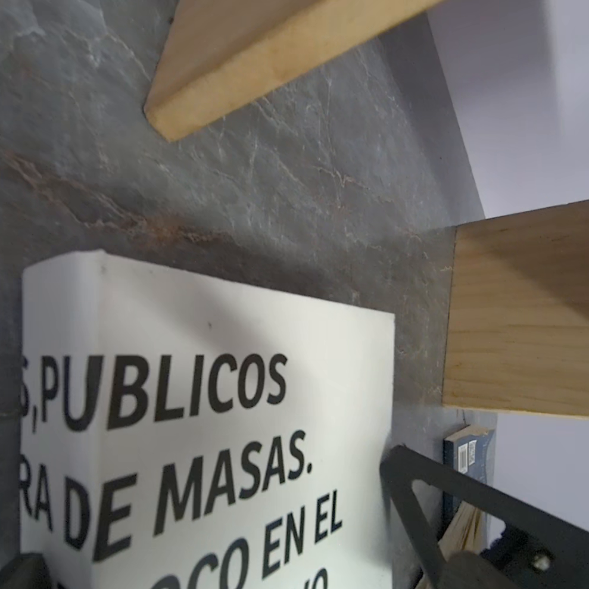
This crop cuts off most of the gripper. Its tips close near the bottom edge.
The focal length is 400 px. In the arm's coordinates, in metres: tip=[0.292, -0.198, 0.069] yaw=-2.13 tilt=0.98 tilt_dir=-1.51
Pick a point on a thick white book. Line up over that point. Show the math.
Thick white book: pixel (206, 392)
Going straight down, the gripper lands at: (195, 564)
Error right in the image ~ 0.003 m
Error up in the image ~ 0.040 m
Image right, in the arm's axes = (cos(yaw), sin(yaw)) = (cos(-2.13), sin(-2.13)) = (-0.531, -0.848)
Image up, in the arm's axes = (-sin(yaw), cos(yaw)) = (0.848, -0.531)
Move = error right * image right + error up * image up = 0.003 * (-0.531, -0.848) + 0.040 * (0.848, -0.531) = (0.032, -0.024) m
New position = tip + move = (0.292, -0.198) + (0.032, -0.024) = (0.324, -0.222) m
Distance to move = sqrt(0.032**2 + (-0.024)**2) = 0.040 m
Lined up before moving (within 0.02 m)? 0.040 >= 0.02, so no
